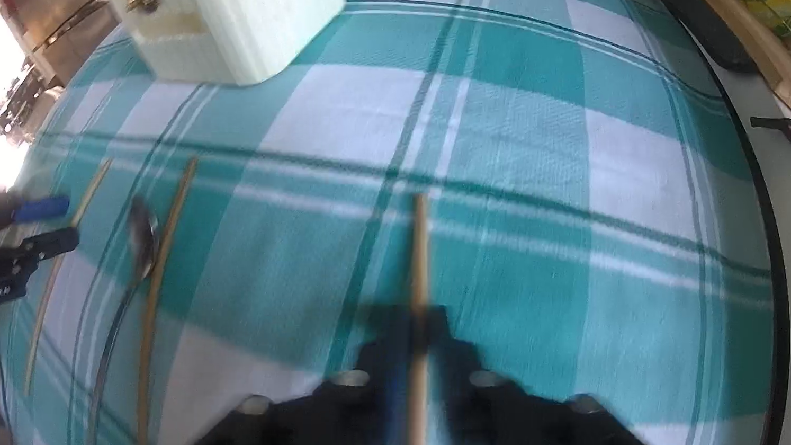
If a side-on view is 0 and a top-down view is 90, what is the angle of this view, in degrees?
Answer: Approximately 65°
